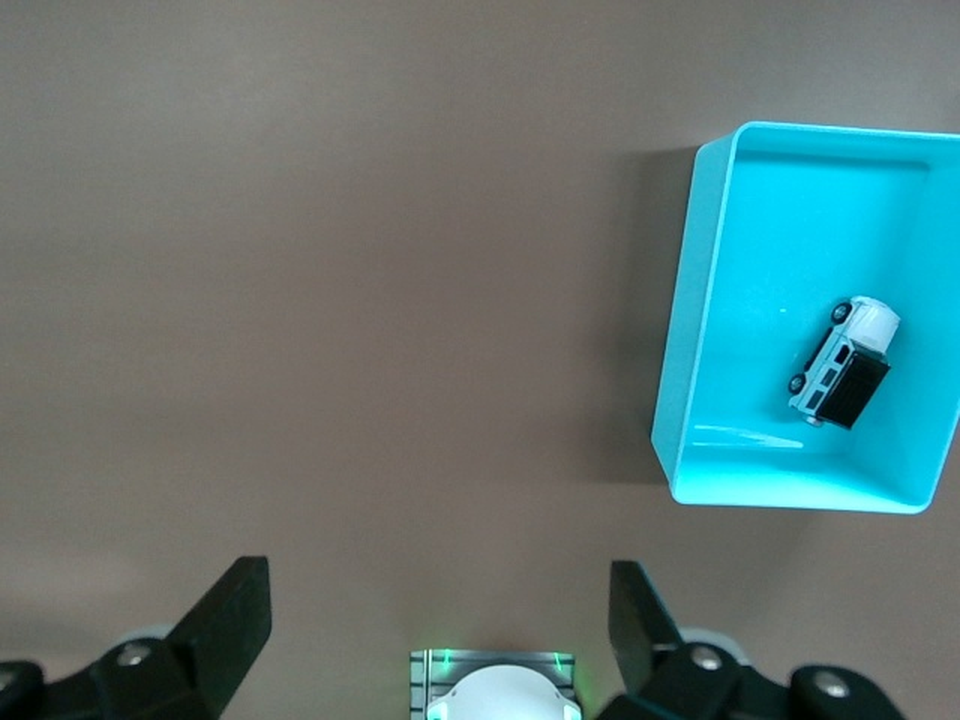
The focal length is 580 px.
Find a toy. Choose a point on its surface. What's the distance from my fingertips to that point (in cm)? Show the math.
Where the fingertips would meet: at (445, 573), depth ≈ 16.4 cm
Toy: at (837, 381), depth ≈ 54.5 cm
Forward = object depth − fingertip depth = 54.5 − 16.4 = 38.1 cm
Right of the fingertips ≈ 34.6 cm
Down from the fingertips ≈ -4.1 cm
Straight-line distance = √(forward² + right² + down²) = √(38.1² + 34.6² + (-4.1)²) = 51.6 cm
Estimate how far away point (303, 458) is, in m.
0.61
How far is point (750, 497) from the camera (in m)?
0.53
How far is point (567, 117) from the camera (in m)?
0.52
